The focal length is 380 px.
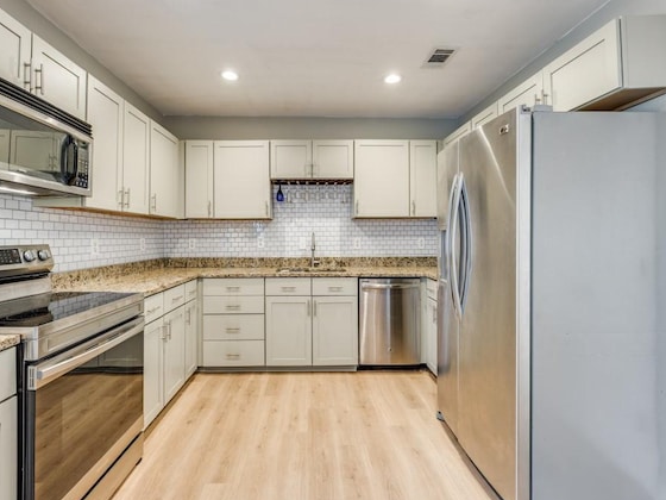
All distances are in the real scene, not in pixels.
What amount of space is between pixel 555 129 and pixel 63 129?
223 cm

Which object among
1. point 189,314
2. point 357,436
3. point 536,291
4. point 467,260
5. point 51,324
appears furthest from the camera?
point 189,314

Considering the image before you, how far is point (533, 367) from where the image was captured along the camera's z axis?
1677 millimetres

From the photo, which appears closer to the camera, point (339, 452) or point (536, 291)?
point (536, 291)

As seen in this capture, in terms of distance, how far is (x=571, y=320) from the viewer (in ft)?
5.50

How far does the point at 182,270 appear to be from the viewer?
3.61 metres

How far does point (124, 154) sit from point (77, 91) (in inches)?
23.5

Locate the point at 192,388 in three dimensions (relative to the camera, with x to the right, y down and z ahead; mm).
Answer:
(-1151, 1124, 3091)

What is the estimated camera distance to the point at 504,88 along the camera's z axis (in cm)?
315

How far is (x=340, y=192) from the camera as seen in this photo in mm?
4049

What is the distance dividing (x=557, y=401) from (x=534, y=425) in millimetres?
139

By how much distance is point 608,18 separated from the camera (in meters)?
2.08

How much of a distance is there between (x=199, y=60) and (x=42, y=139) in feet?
4.45

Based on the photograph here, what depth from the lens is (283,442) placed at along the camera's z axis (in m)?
2.33

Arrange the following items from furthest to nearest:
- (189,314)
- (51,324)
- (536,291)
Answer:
(189,314) > (536,291) > (51,324)

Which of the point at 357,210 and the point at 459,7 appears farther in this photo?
the point at 357,210

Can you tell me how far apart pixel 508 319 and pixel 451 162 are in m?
1.00

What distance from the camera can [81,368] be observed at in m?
1.50

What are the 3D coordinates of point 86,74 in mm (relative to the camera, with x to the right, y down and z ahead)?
(-1416, -1005, 2092)

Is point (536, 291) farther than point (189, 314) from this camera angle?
No

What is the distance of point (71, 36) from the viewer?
7.47ft

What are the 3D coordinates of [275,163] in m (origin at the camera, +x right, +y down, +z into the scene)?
(-0.57, -0.85, 3.72)

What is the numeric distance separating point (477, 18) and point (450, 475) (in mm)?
2514
